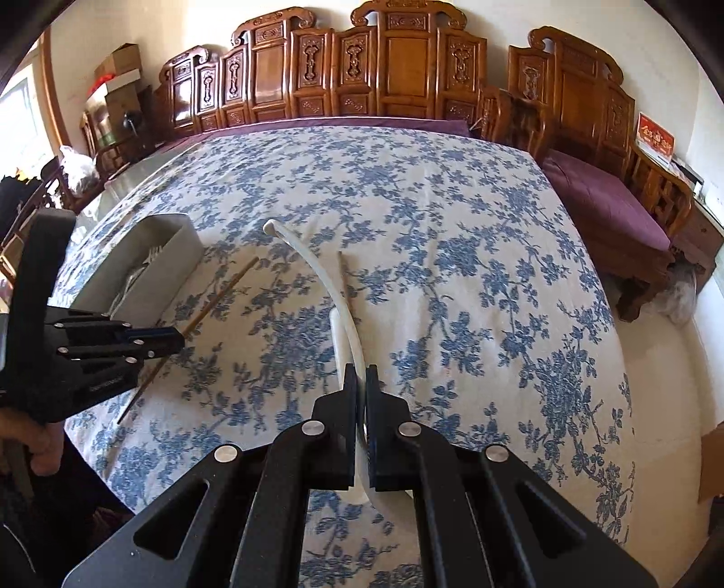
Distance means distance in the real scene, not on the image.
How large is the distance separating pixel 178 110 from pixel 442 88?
164.9 cm

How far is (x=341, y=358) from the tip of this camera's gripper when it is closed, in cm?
7.9

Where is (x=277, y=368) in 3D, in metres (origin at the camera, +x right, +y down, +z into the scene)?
(-0.065, 0.050, 0.210)

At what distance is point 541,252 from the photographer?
11.19 inches

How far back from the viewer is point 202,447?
167 millimetres

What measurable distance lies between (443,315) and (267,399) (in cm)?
16.0

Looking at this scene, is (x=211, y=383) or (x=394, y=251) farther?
(x=394, y=251)

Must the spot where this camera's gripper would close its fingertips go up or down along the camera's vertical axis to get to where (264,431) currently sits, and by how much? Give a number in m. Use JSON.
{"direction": "down", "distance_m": 0.054}

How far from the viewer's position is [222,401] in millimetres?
192

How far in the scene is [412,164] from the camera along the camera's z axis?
0.43 metres

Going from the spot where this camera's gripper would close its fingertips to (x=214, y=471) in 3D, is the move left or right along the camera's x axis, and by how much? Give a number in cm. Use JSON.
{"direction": "left", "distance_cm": 3.9}

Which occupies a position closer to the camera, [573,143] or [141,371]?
[141,371]

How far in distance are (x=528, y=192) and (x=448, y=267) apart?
271 millimetres

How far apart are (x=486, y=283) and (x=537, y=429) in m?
0.15

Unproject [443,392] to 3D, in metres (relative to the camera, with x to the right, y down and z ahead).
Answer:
(0.061, 0.064, 0.192)

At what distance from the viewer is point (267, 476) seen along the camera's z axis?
56 millimetres

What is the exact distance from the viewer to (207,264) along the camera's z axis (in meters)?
0.29

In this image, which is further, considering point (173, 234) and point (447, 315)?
point (173, 234)

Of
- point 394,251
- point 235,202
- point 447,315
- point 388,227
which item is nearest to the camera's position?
point 447,315

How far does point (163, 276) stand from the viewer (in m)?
0.24

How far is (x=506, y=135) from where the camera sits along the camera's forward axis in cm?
56.3

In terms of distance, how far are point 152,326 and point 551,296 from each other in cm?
42.2

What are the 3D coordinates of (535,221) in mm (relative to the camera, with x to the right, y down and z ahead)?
(246, -118, 325)

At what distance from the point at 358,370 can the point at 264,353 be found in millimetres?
128

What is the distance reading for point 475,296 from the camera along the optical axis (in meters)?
0.25

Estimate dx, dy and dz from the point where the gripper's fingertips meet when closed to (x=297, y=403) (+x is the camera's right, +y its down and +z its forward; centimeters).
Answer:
(-4.7, 3.5, 6.2)

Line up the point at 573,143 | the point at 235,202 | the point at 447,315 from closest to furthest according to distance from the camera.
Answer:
1. the point at 447,315
2. the point at 235,202
3. the point at 573,143
